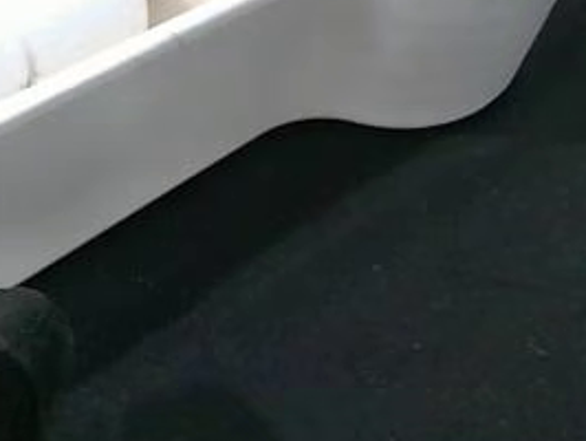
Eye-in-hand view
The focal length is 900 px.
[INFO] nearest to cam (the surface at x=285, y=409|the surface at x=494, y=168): surface at x=285, y=409
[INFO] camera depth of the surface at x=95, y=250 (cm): 16
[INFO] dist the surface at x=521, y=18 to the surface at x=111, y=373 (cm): 10
